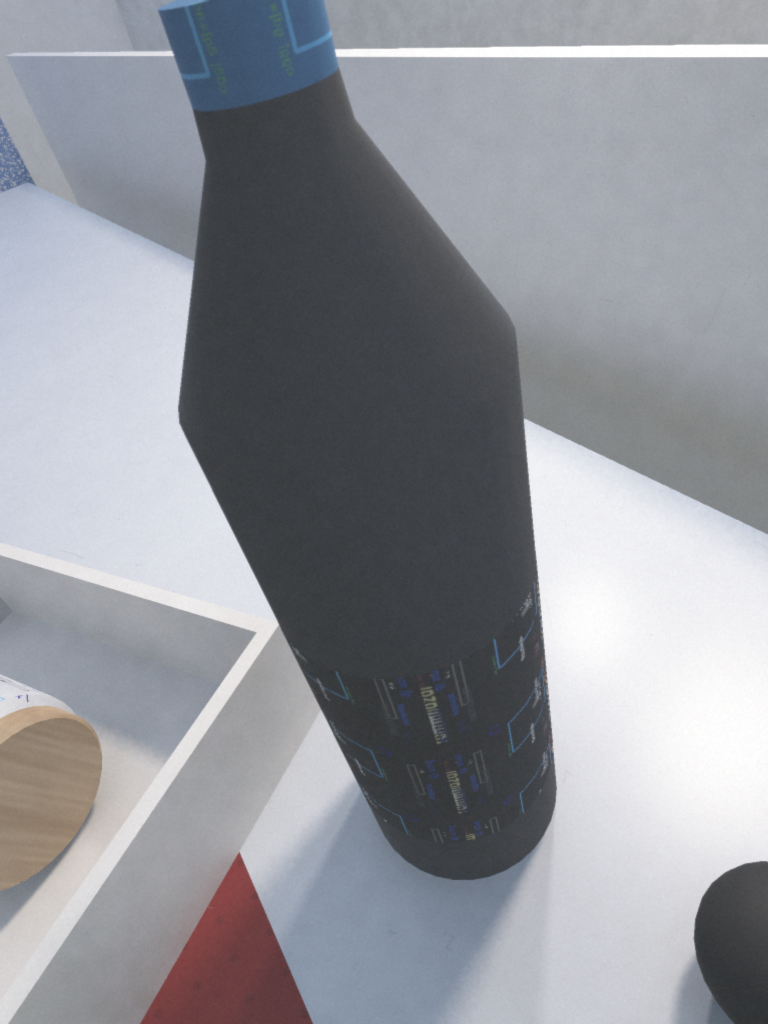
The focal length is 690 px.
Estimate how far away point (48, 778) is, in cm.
32.3
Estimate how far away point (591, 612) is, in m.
0.387
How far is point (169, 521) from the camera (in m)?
0.527
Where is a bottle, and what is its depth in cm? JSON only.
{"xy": [365, 441], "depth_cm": 14.4}
